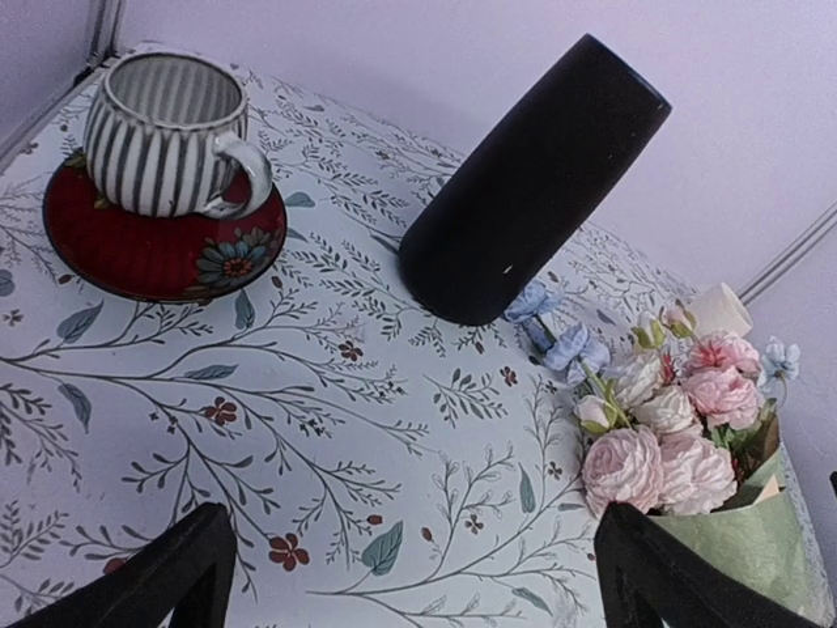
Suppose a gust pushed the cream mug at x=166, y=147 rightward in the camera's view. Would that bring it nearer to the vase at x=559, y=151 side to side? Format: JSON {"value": "yes"}
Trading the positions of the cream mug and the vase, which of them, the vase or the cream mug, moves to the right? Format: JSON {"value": "the cream mug"}
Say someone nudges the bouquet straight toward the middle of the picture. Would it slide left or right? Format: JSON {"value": "left"}
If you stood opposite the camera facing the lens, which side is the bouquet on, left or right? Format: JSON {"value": "left"}
